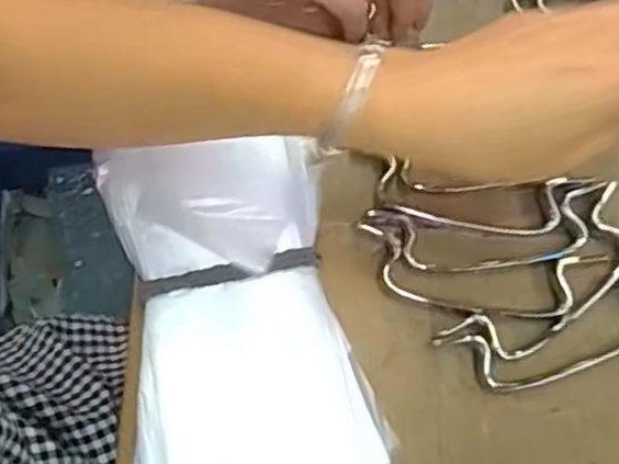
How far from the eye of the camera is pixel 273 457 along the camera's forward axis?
0.389 metres

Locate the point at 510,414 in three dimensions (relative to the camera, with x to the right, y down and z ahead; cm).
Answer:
(10.1, 9.3, 42.0)

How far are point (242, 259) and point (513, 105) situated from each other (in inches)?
6.08

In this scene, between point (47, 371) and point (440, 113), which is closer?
point (440, 113)

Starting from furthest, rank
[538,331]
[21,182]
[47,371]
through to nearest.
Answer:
[21,182]
[47,371]
[538,331]

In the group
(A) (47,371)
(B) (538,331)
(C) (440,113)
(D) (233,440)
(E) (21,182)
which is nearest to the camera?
(C) (440,113)

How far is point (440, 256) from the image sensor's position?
0.436 meters

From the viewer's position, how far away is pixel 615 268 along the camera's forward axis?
437 mm

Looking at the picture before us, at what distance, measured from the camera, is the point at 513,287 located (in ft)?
1.425

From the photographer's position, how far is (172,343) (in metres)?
0.397

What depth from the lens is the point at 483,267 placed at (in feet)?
1.433

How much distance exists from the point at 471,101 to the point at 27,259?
775mm

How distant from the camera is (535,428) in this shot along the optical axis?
42.0 centimetres

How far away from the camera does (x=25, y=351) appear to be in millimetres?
519

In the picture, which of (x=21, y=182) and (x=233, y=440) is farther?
(x=21, y=182)

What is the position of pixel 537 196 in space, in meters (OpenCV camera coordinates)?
(0.124, -0.020, 0.446)

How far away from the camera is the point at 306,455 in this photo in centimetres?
39.1

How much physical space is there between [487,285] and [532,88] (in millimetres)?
141

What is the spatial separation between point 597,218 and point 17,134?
311 mm

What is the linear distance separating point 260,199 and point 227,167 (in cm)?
2.7

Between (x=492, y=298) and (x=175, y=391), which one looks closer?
(x=175, y=391)

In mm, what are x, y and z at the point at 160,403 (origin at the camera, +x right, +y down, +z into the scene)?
(-77, 88, 390)

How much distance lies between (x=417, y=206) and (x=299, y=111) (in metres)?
0.131
